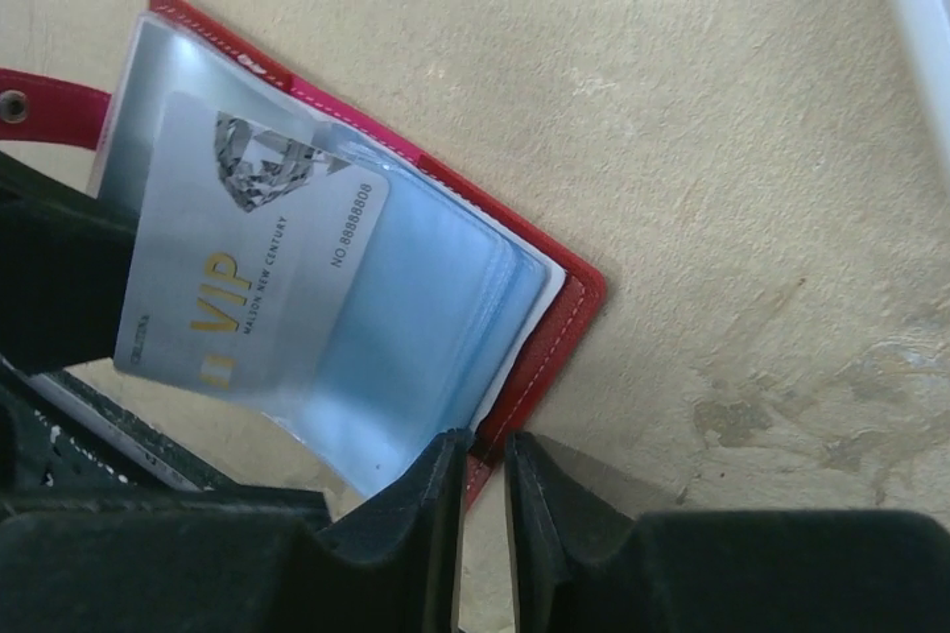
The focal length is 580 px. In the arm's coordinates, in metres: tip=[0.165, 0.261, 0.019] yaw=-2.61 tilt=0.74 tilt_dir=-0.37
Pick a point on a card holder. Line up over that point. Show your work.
Card holder: at (63, 128)
Going straight down, the gripper lands at: (489, 422)
Gap right in the image ≈ -0.126 m
Gap up in the image ≈ 0.076 m
Image right, in the arm's axes = (cos(yaw), sin(yaw)) = (cos(-2.61), sin(-2.61)) = (-0.862, -0.507)
Image up, in the arm's axes = (-sin(yaw), cos(yaw)) = (0.507, -0.862)
Move = gap right * image right + gap up * image up = -0.126 * (-0.862, -0.507) + 0.076 * (0.507, -0.862) = (0.147, -0.002) m
New position = tip + move = (0.165, 0.261) + (0.147, -0.002) = (0.312, 0.259) m
Length of the move = sqrt(0.147^2 + (-0.002)^2) = 0.147 m
Lined up already (within 0.02 m)? 0.147 >= 0.02, so no
